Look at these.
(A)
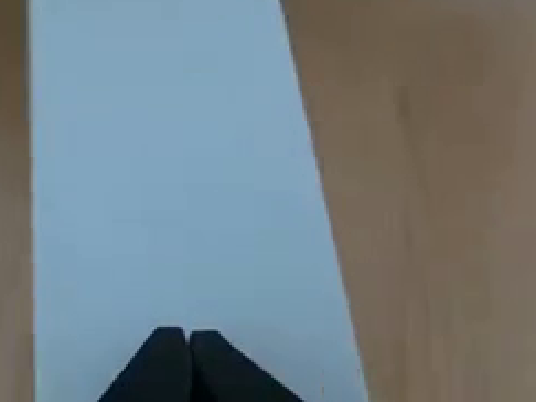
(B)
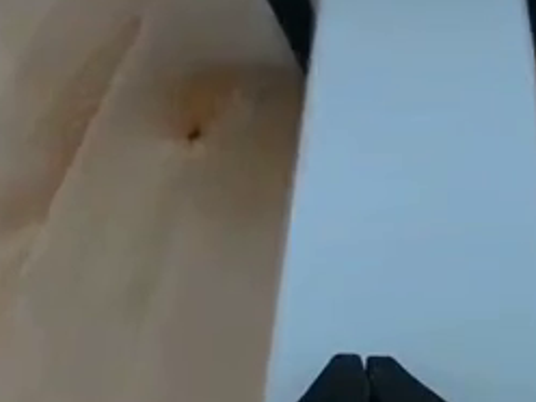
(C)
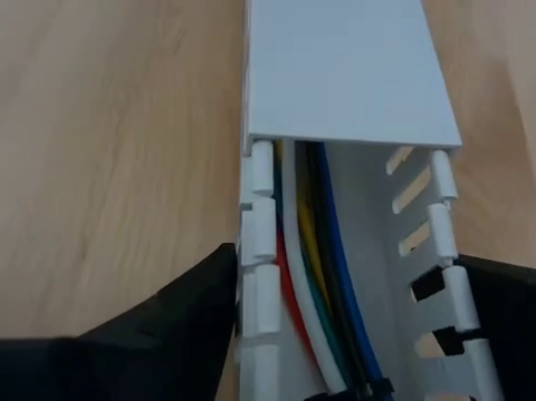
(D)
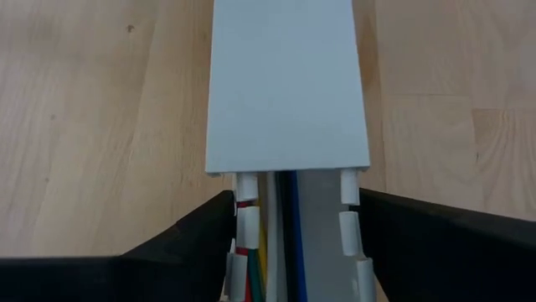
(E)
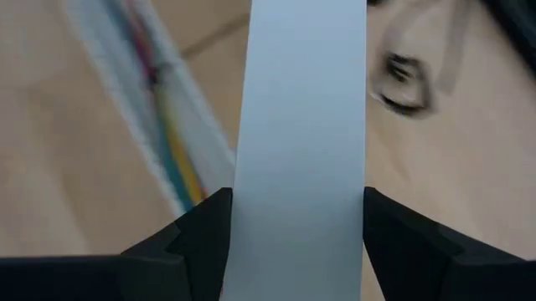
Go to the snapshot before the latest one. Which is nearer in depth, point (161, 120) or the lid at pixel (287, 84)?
lid at pixel (287, 84)

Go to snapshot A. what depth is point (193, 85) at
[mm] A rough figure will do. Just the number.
124

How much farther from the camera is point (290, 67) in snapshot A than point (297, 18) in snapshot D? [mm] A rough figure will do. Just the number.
35

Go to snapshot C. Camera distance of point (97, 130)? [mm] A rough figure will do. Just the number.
142

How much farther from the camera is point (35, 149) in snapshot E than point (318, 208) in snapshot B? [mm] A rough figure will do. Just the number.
88

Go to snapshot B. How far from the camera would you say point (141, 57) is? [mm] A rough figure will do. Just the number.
272

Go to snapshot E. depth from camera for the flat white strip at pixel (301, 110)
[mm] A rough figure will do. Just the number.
110

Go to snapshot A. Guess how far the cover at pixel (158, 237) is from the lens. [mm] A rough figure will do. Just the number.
108

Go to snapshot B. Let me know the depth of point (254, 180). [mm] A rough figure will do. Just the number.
219

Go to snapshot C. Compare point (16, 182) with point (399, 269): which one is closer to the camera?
point (399, 269)

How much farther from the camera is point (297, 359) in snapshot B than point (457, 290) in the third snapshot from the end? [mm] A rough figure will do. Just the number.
29

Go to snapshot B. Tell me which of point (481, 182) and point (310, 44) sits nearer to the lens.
point (481, 182)

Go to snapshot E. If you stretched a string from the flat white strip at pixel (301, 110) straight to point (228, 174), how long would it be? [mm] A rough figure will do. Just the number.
140

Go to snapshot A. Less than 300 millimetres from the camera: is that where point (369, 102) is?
yes

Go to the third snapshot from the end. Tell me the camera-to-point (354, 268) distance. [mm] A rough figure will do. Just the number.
119

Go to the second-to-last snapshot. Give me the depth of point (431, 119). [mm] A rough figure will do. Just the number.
131

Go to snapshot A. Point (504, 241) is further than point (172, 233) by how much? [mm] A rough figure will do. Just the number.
30

